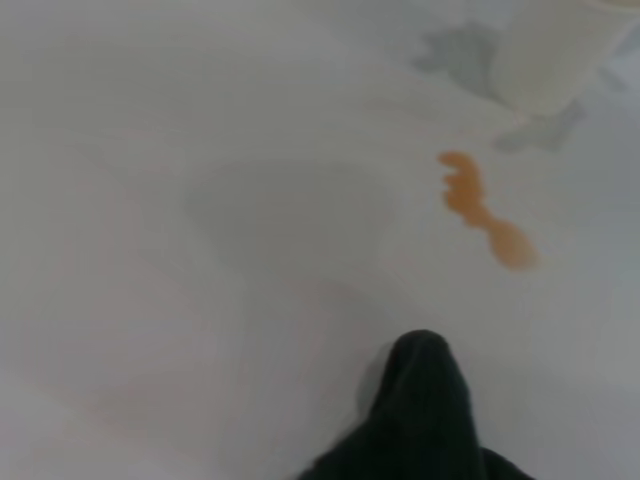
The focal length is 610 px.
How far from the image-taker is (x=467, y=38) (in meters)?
0.405

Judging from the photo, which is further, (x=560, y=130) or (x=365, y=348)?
(x=560, y=130)

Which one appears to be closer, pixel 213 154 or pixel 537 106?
pixel 213 154

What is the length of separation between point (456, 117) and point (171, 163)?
6.62 inches

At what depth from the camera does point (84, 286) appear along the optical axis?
24.5 centimetres

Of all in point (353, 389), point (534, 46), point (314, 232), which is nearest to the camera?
point (353, 389)

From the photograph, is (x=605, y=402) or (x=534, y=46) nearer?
(x=605, y=402)

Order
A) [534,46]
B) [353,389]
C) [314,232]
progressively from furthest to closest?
[534,46] → [314,232] → [353,389]

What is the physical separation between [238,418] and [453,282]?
12.0 cm

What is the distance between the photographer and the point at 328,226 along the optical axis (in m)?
0.289

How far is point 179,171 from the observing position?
0.288 metres

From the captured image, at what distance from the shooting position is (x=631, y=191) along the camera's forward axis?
13.85 inches

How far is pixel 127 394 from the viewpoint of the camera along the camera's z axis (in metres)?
0.224

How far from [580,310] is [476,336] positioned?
0.197 feet

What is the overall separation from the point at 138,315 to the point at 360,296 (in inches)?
3.72

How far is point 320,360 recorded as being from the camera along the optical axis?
24.8 cm

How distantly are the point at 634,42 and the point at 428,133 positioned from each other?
0.217 metres

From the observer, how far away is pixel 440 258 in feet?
0.961

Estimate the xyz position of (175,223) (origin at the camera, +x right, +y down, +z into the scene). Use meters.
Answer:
(-0.061, -0.008, 0.271)

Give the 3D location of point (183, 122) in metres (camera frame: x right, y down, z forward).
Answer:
(-0.065, -0.060, 0.307)

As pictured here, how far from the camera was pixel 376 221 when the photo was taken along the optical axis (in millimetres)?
297

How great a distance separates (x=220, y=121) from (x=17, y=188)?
10.1 centimetres

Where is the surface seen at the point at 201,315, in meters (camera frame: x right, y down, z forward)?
(-0.046, 0.030, 0.248)
